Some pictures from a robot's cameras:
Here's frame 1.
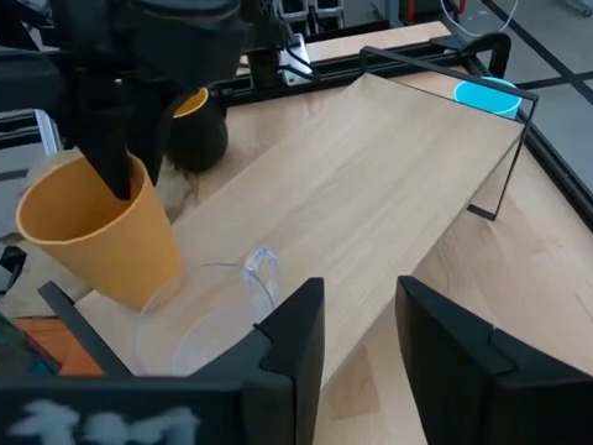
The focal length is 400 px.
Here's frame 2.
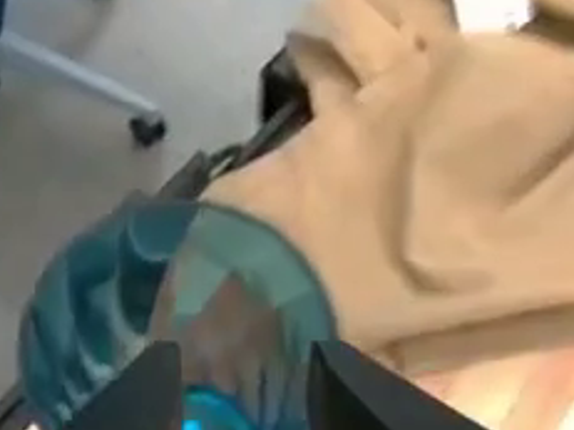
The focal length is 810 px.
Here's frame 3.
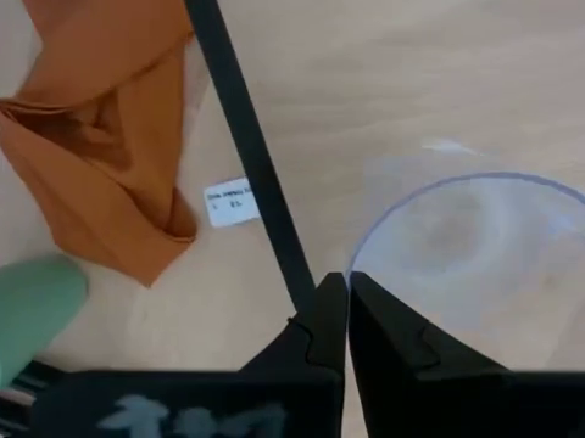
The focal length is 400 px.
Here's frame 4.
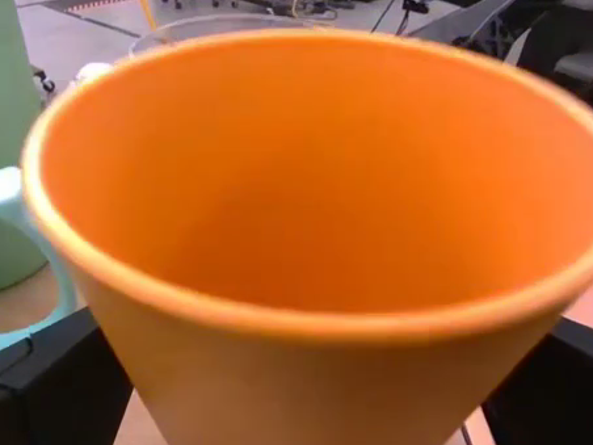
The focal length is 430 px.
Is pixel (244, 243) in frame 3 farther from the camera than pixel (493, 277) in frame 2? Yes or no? no
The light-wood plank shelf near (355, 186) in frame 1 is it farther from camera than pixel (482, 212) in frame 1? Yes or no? no
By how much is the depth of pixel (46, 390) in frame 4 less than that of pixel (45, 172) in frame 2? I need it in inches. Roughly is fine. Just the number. 53
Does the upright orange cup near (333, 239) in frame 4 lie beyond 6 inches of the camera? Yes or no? no
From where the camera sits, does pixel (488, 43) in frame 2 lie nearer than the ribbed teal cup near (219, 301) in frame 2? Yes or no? no
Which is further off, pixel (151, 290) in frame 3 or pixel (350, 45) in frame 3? pixel (151, 290) in frame 3
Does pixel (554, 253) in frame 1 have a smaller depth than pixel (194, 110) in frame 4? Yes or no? no
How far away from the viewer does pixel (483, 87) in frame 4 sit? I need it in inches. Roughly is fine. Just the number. 3
